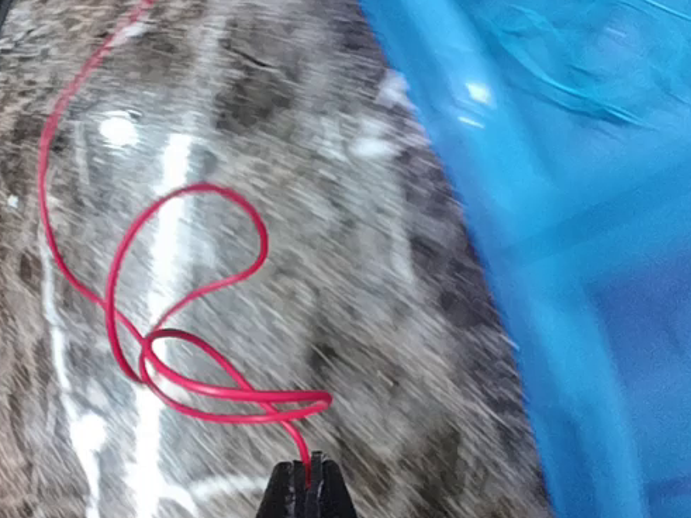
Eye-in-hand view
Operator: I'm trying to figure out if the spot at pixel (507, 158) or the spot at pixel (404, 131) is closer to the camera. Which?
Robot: The closer one is the spot at pixel (507, 158).
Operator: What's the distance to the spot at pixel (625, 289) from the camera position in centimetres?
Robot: It's 16.1 centimetres away.
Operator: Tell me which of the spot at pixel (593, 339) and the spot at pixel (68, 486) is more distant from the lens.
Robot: The spot at pixel (68, 486) sits farther back.
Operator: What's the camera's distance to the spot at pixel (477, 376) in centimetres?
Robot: Somewhere near 16.1 centimetres.
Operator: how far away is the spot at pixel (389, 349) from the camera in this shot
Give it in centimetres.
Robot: Estimated at 16.2 centimetres.
